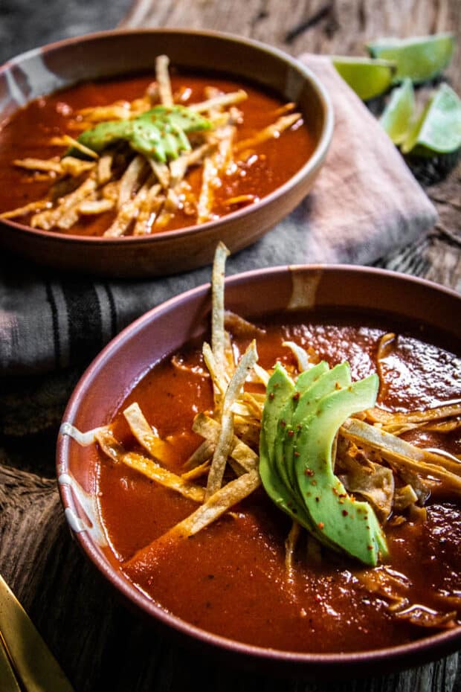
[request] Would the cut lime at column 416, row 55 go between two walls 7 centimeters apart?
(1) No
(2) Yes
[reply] 2
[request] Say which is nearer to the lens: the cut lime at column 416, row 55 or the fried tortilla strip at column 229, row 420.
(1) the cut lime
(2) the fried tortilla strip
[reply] 2
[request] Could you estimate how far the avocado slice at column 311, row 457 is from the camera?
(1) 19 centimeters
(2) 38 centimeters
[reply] 2
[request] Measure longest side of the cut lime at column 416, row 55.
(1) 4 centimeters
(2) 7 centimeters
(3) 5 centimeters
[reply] 3
